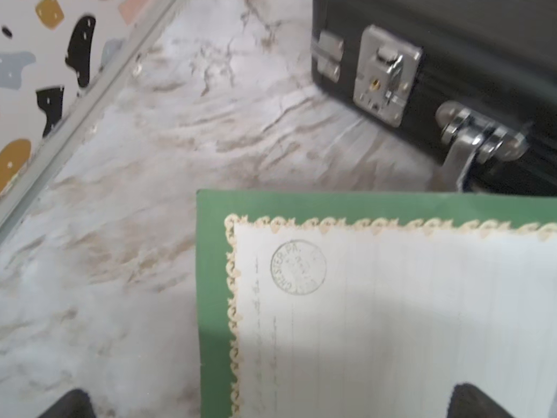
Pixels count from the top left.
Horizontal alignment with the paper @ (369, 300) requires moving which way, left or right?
That's right.

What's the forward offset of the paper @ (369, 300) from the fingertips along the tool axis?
The paper @ (369, 300): 25 mm.

